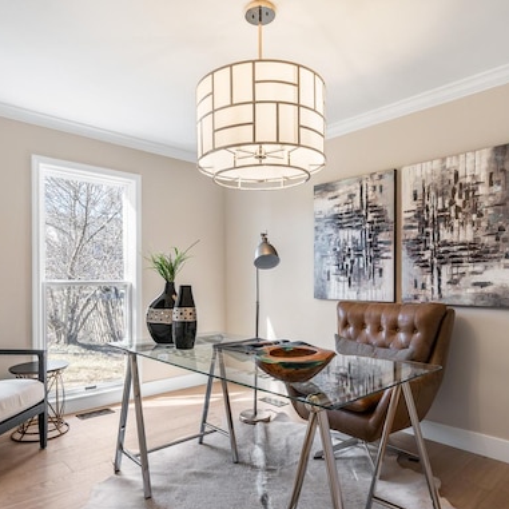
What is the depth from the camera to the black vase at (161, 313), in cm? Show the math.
Opposite edges: (166, 282), (162, 344)
Real span across the view ≈ 37.3 cm
Span in pixels = sqrt((166 - 162)^2 + (344 - 282)^2) = 62 px
Focal length ≈ 410 px
Distance from the camera = focal length * real span / span in pixels = 410 * 37.3 / 62 = 246.7 cm
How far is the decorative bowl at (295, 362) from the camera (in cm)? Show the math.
Opposite edges: (256, 355), (335, 354)
Real span across the view ≈ 29.7 cm
Span in pixels = sqrt((335 - 256)^2 + (355 - 354)^2) = 79 px
Distance from the camera = focal length * real span / span in pixels = 410 * 29.7 / 79 = 154.1 cm
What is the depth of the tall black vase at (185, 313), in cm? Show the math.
Opposite edges: (185, 284), (184, 349)
Real span across the view ≈ 36.6 cm
Span in pixels = sqrt((185 - 184)^2 + (349 - 284)^2) = 65 px
Distance from the camera = focal length * real span / span in pixels = 410 * 36.6 / 65 = 230.9 cm
